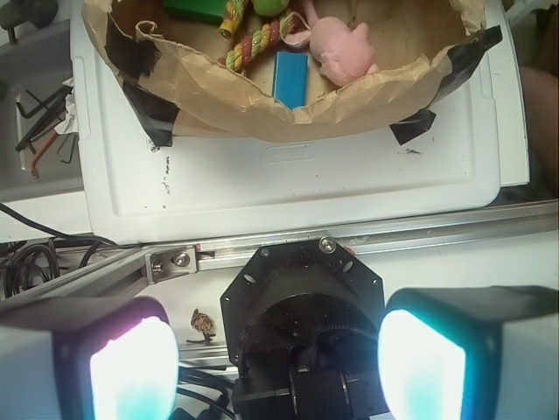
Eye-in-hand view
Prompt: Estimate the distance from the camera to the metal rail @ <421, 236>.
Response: 29.1 cm

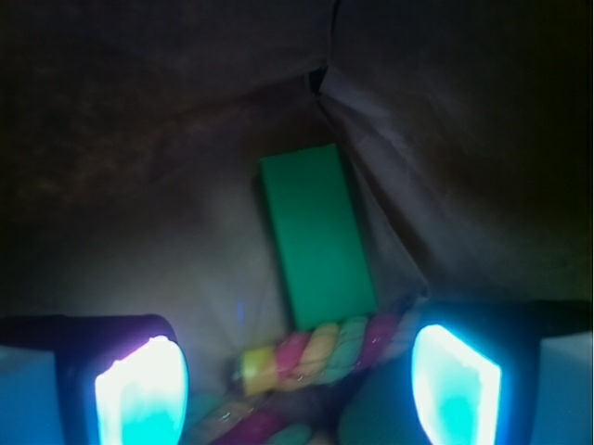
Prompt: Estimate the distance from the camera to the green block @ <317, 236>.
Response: 11.0 cm

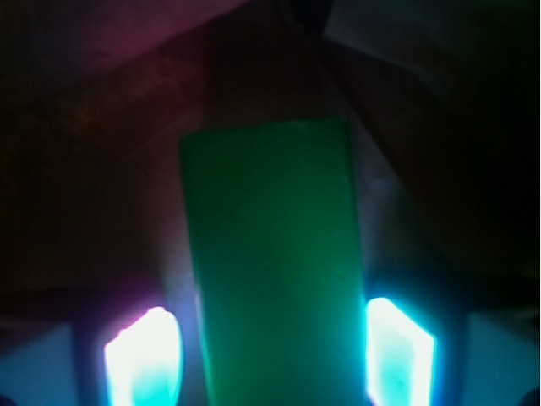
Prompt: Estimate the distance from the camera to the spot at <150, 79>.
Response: 8.3 cm

